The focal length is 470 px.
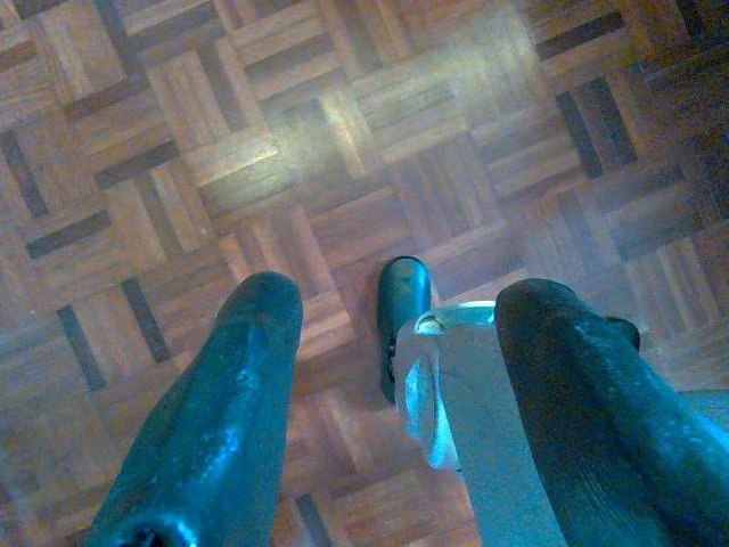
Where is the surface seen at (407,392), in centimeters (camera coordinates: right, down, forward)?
(3.1, 8.6, 33.0)

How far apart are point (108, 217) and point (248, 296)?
0.676 metres

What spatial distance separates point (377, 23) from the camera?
2.113ft

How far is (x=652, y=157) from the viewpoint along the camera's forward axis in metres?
0.652

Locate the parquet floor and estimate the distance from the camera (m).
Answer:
[341,127], 0.650 m

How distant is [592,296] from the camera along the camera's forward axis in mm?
659

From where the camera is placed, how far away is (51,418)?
0.671 meters

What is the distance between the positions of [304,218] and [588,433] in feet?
2.006

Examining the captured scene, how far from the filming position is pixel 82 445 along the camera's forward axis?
671 millimetres

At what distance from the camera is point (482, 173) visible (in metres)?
0.653

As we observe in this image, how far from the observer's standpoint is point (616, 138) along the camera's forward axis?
2.136ft

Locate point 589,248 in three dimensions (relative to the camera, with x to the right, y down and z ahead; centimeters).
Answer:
(32.3, -3.4, 65.7)

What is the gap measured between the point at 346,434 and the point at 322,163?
391 millimetres

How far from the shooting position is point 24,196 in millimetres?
661

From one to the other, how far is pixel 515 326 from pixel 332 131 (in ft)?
1.966
